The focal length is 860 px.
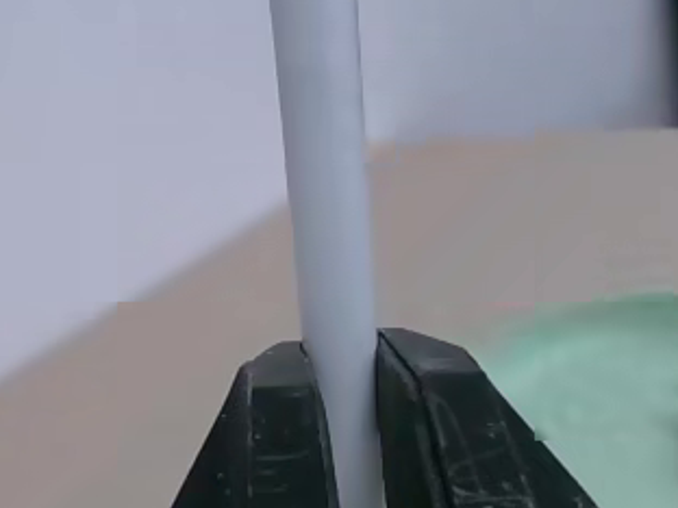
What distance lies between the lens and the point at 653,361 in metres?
0.420

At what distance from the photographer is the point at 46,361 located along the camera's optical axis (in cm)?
57.5

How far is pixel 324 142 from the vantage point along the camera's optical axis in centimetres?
8.8

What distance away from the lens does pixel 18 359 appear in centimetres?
58.4

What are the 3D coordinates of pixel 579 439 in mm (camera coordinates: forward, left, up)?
(382, -104, -82)

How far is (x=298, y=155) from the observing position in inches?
3.49

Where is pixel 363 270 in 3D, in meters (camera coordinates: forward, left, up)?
(0.092, -0.003, -0.002)

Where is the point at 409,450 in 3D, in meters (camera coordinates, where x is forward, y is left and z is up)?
(0.075, -0.006, -0.017)

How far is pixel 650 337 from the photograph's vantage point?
0.437 metres

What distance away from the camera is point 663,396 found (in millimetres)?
396

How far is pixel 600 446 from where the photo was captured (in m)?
0.375

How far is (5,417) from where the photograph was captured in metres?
0.521
